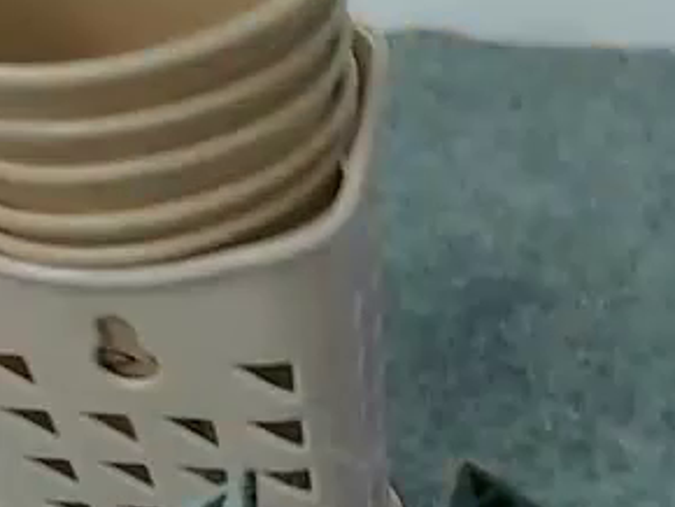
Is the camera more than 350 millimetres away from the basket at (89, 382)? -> No.
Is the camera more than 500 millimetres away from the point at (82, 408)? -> No.
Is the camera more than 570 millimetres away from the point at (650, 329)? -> No.
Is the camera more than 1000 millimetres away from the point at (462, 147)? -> No.
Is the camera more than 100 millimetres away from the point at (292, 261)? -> Yes.
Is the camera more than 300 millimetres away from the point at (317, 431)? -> No.
